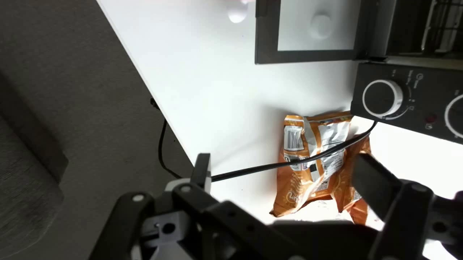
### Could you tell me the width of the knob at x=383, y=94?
~1.8 inches

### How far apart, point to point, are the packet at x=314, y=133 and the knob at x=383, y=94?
~3.6 inches

